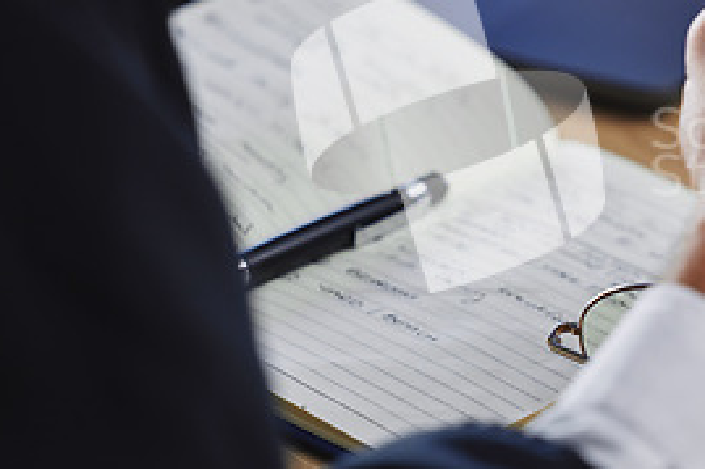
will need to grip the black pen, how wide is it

0.5 in

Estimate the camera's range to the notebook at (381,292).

30.3 in

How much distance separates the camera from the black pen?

30.8 in

